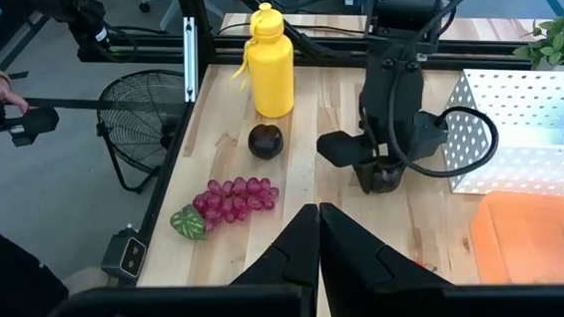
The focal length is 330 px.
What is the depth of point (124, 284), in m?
0.43
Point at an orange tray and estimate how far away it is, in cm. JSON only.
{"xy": [541, 234], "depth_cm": 45.4}
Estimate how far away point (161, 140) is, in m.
1.24
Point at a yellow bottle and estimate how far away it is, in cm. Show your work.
Location: (269, 57)
Edges: (245, 60), (292, 60)
Apparent span = 292 - 245 = 47 px
Physical span ~ 7.4 cm
Distance = focal length * physical span / apparent span = 330 * 7.4 / 47 = 52.0 cm
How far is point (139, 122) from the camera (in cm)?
122.7
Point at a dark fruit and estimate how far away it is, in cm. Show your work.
Location: (267, 138)
Edges: (249, 142), (282, 142)
Apparent span = 282 - 249 = 33 px
Physical span ~ 5.3 cm
Distance = focal length * physical span / apparent span = 330 * 5.3 / 33 = 53.0 cm
